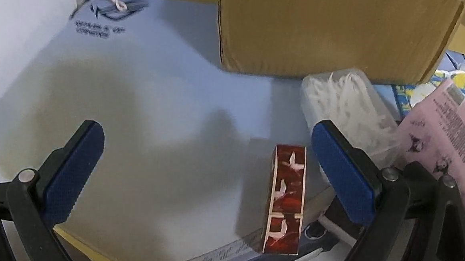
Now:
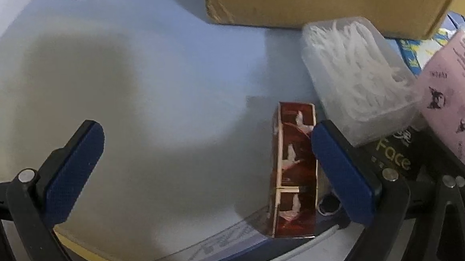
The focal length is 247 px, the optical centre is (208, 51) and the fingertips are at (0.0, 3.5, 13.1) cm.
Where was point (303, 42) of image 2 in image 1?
[302, 92]
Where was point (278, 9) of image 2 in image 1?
[283, 62]
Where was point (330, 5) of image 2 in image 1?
[330, 58]
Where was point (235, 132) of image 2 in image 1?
[237, 166]
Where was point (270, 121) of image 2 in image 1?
[268, 160]
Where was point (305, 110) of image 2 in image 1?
[298, 151]
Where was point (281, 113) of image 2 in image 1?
[277, 154]
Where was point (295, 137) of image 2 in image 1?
[287, 173]
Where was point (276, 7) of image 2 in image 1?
[281, 60]
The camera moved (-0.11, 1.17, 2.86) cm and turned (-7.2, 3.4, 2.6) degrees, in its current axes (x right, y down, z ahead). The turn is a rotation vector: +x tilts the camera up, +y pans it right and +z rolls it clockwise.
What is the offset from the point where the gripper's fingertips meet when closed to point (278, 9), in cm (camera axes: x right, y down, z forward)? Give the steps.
Match in image 1: (283, 62)
Lens distortion: too large to triangulate
Estimated depth ≈ 17.2 cm
Right of the camera ≈ 5.1 cm
Down from the camera ≈ -3.0 cm
From the fingertips = (right, down, depth) - fingertips = (5.1, -3.0, 17.2) - (0.0, 3.5, 13.1) = (5.1, -6.5, 4.1) cm
If I closed now, would that point be between the fingertips? no
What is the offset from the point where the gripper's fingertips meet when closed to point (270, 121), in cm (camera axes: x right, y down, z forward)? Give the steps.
Match in image 1: (268, 160)
Lens distortion: too large to triangulate
Estimated depth ≈ 14.4 cm
Right of the camera ≈ 3.8 cm
Down from the camera ≈ 4.3 cm
From the fingertips = (right, down, depth) - fingertips = (3.8, 4.3, 14.4) - (0.0, 3.5, 13.1) = (3.8, 0.8, 1.3) cm
If I closed now, would that point be between the fingertips? maybe
